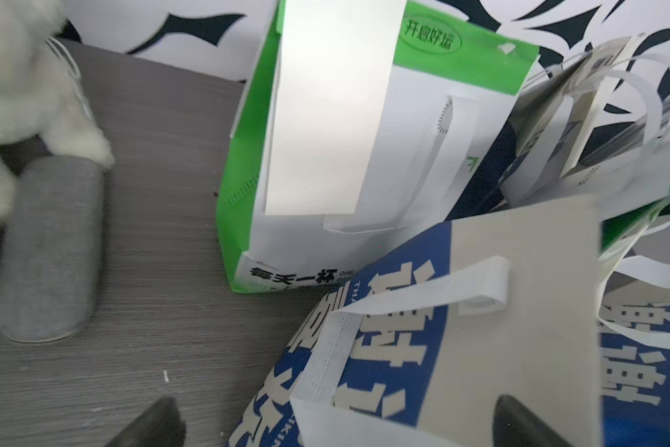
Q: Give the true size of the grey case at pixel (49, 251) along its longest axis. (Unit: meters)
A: approximately 0.152 m
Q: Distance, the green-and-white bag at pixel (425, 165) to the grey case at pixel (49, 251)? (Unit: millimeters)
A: approximately 293 mm
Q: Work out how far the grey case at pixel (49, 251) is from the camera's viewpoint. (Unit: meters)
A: approximately 0.248 m
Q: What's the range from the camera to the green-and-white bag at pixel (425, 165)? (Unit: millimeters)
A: approximately 240 mm
